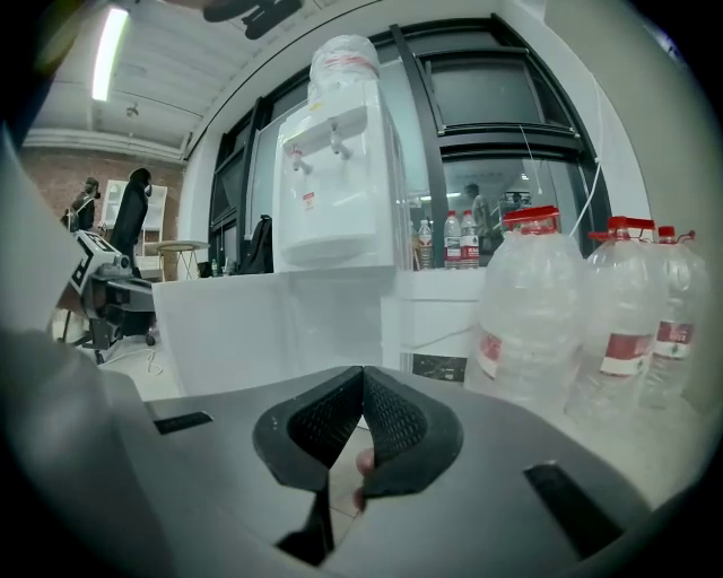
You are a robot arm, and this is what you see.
Q1. Camera-wise, point (x=320, y=140) or point (x=516, y=325), which is closer?
A1. Should be point (x=516, y=325).

Q2. Between point (x=507, y=182) and the small red sticker at (x=307, y=202), how far is it?
A2. It's about 102.9 cm.

Q3. Find which of the small red sticker at (x=307, y=202) and point (x=434, y=248) lies farther from the camera.
A3. Point (x=434, y=248) is deeper.

Q4. Taking point (x=324, y=222) as the reference, how far behind it is point (x=468, y=176) in depth?
A4. Looks like 39.0 cm.

